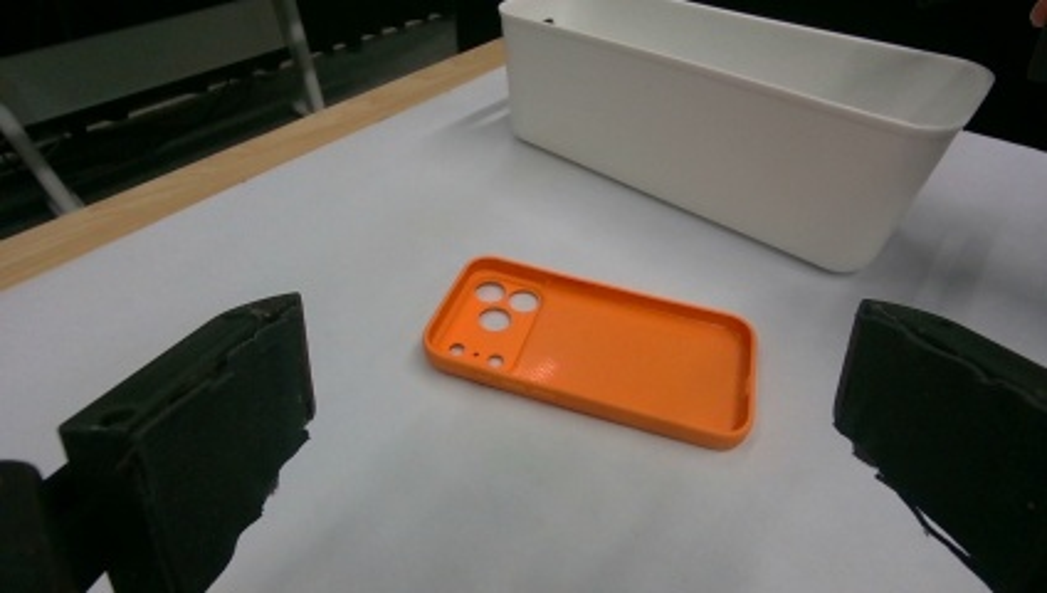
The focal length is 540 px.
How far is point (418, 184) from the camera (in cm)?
37.5
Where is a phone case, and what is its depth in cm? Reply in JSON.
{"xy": [593, 349], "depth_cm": 26.5}
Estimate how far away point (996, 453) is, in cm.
6.3
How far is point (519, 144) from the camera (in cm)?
41.2
